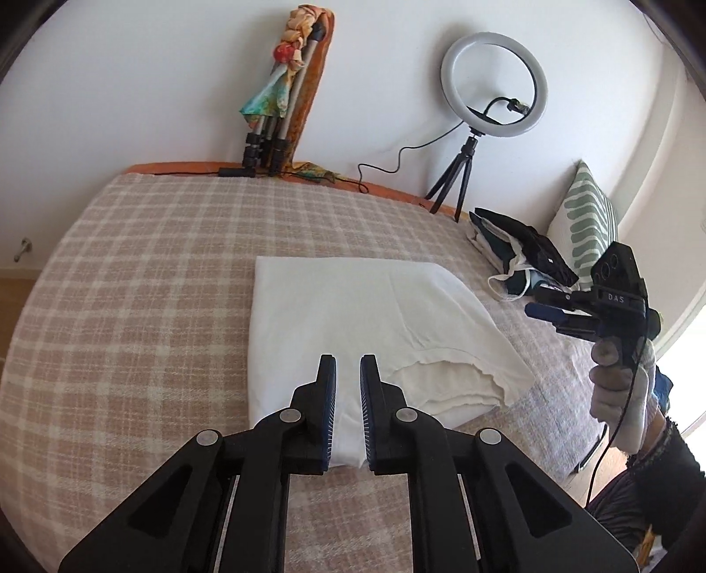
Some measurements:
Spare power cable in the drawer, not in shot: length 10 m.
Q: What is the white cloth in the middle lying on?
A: The white cloth is lying on a plaid bed cover.
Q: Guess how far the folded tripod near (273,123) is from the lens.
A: 39.0 cm, roughly.
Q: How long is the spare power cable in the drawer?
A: The spare power cable is 10 m long.
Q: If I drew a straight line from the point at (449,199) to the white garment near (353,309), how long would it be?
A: It's about 57.6 cm.
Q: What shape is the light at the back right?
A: A round ring
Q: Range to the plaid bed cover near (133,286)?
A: 20.2 cm from the camera.
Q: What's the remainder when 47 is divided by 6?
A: 5
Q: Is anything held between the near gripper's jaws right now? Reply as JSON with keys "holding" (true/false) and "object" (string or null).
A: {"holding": false, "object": null}
